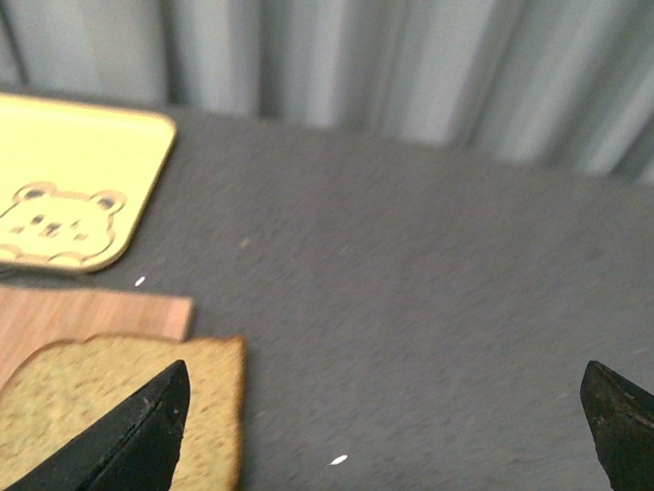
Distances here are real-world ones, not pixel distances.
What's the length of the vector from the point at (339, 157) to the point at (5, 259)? 33.1 centimetres
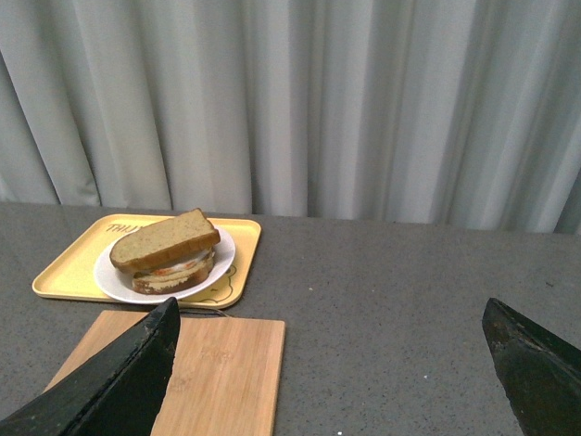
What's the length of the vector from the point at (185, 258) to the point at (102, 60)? 34.4 centimetres
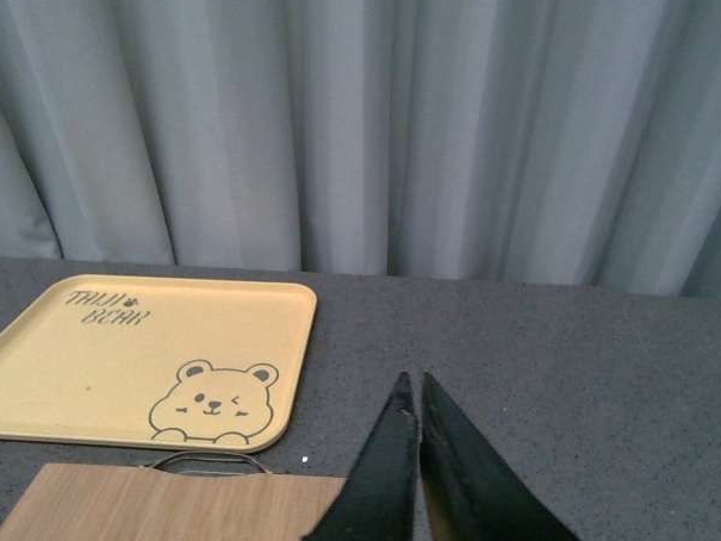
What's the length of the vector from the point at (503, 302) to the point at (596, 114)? 22.2 centimetres
